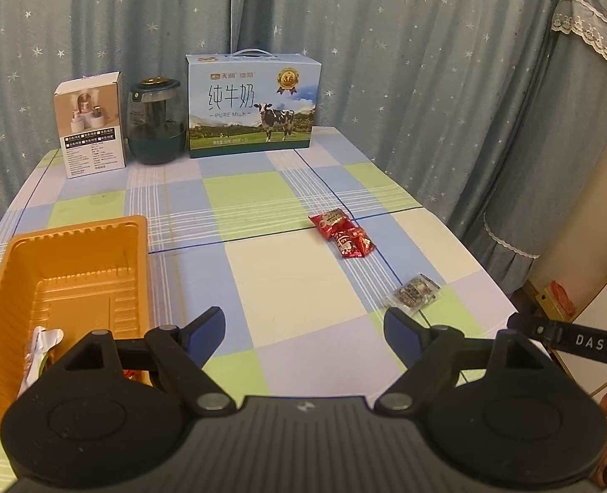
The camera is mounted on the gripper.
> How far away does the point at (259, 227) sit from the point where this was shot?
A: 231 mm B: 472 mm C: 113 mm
B
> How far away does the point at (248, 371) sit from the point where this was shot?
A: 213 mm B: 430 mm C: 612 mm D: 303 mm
D
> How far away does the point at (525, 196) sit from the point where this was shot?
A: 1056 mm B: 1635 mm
A
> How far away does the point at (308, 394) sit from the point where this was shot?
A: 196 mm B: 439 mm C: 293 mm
C
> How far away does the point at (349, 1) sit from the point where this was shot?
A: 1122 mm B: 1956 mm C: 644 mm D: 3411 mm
C
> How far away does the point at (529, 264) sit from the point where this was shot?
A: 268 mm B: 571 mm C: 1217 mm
C
